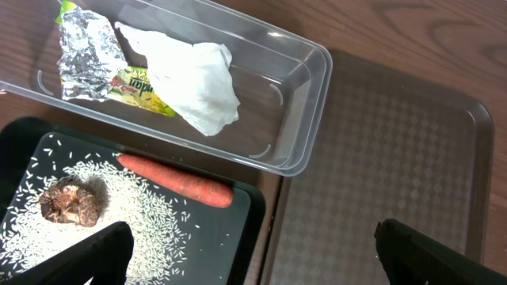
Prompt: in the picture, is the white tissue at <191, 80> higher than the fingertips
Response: Yes.

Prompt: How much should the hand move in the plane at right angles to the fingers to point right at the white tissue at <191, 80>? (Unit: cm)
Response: Left: 7.2 centimetres / up: 0.8 centimetres.

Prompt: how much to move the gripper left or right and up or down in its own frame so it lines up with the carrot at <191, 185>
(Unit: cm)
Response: Left: 7.0 centimetres / down: 9.4 centimetres.

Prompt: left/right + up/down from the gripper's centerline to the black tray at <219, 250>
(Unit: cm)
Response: Left: 4.3 centimetres / down: 17.6 centimetres.

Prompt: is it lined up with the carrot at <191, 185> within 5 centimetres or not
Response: No.

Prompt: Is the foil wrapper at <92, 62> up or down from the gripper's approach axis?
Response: Up.

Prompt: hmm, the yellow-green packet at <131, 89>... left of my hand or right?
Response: Left.

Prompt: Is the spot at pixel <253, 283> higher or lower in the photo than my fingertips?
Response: Lower.

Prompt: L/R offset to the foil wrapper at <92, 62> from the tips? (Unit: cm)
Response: Left: 18.0 centimetres.

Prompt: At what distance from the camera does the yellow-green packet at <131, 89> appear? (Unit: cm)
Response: 29.1 centimetres.

